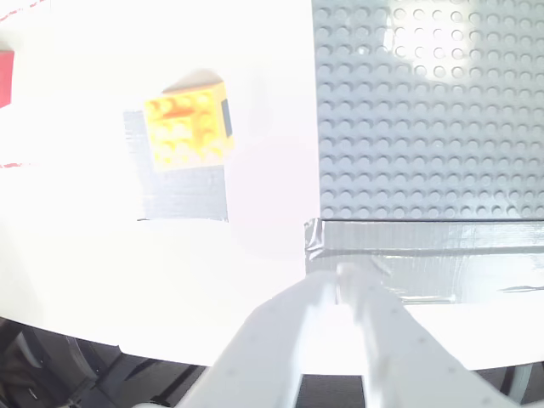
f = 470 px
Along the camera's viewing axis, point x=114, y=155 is 8.7 inches out.
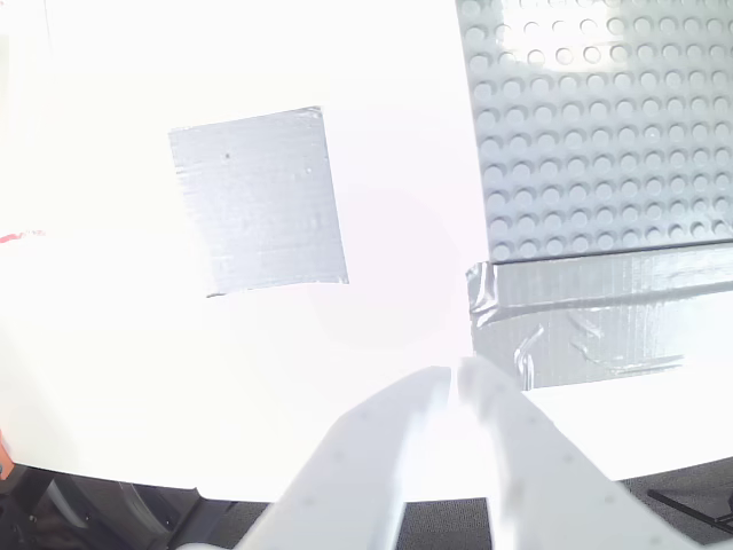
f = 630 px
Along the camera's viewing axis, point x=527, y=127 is 6.7 inches out.
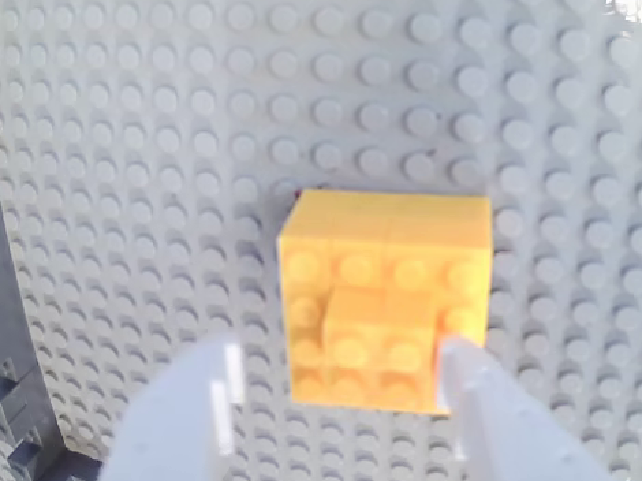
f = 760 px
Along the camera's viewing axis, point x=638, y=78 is 4.3 inches out.
